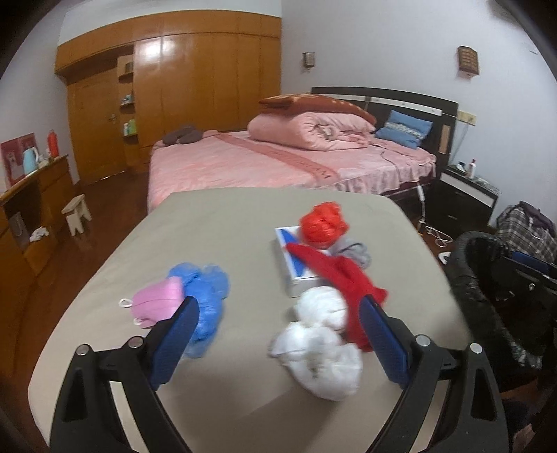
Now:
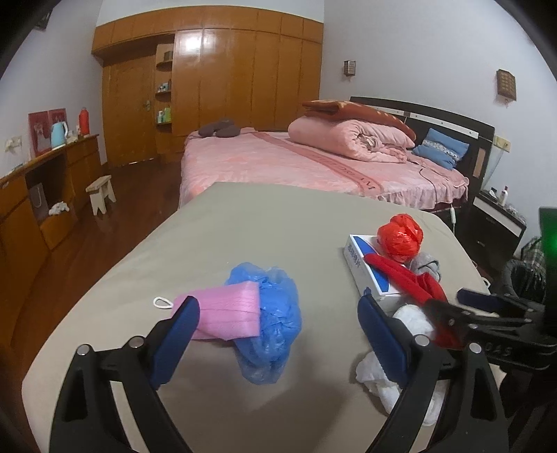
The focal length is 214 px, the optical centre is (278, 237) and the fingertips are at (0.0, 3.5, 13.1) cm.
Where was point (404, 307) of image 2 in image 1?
[313, 289]
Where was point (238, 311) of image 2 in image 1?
[167, 299]
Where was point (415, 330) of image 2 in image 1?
[318, 310]
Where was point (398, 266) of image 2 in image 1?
[316, 252]
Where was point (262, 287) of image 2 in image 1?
[191, 281]
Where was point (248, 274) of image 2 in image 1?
[181, 271]
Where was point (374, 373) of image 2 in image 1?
[282, 347]
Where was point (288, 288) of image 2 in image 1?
[216, 279]
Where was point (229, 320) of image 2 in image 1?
[162, 307]
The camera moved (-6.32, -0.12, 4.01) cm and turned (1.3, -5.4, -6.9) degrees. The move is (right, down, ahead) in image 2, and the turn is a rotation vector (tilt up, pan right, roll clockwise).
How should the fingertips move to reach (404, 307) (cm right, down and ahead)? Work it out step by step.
Match in image 1: (313, 289)
Lens distortion: too large to triangulate
Estimated depth ~ 14.9 cm
Right of the camera ~ 10.5 cm
Down from the camera ~ 5.9 cm
From the fingertips = (right, down, depth) - fingertips = (10.5, 5.9, 14.9) - (0.0, 3.5, 13.1) = (10.5, 2.4, 1.8) cm
If I closed now, would that point be between the fingertips? no
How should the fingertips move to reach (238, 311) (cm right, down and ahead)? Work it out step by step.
Match in image 1: (167, 299)
Lens distortion: too large to triangulate
Estimated depth ~ 13.6 cm
Right of the camera ~ -2.7 cm
Down from the camera ~ 4.9 cm
From the fingertips = (right, down, depth) - fingertips = (-2.7, 4.9, 13.6) - (0.0, 3.5, 13.1) = (-2.7, 1.4, 0.5) cm
If I closed now, would that point be between the fingertips? maybe
